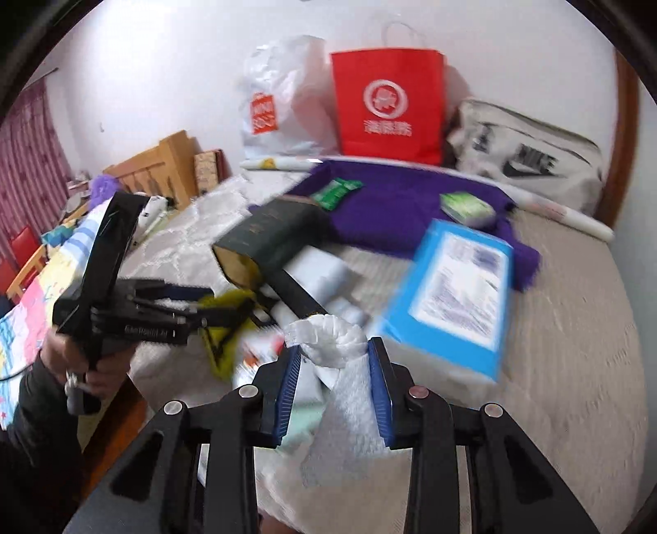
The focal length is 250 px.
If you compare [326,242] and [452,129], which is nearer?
[326,242]

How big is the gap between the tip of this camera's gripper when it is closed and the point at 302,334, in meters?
0.021

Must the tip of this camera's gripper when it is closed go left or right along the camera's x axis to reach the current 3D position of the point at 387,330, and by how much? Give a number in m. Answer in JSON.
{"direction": "right", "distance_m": 0.035}

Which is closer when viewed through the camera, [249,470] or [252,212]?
[249,470]

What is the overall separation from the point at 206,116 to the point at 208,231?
675mm

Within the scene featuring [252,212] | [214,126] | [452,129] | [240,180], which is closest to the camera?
[252,212]

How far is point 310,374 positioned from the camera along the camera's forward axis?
17.9 cm

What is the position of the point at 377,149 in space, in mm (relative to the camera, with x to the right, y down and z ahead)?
(97, -286, 504)

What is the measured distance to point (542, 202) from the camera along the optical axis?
0.331 metres

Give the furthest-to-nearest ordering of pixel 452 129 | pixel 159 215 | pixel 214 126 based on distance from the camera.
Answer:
pixel 159 215, pixel 214 126, pixel 452 129

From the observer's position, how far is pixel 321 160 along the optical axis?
0.496 metres

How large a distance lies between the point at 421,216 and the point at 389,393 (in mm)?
328

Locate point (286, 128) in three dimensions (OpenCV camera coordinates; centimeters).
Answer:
(-10.7, -33.7, 49.0)

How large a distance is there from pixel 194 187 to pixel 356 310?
101.8 cm

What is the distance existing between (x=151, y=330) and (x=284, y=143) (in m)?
0.511

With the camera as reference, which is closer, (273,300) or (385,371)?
(385,371)

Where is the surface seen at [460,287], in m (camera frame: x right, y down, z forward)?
(0.100, 0.007, 0.182)

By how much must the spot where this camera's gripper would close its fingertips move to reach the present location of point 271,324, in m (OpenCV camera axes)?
(-0.056, 0.004, 0.087)

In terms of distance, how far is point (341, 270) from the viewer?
25.6 centimetres

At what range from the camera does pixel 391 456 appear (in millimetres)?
153

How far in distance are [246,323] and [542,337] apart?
304mm

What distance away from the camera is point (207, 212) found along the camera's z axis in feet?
1.534

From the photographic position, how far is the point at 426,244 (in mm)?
226

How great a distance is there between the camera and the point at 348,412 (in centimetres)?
10.1

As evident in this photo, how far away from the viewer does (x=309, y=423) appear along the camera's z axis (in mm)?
168

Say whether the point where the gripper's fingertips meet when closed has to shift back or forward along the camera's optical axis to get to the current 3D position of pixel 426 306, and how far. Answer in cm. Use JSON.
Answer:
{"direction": "forward", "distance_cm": 4.5}

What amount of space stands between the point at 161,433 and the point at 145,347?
268 mm
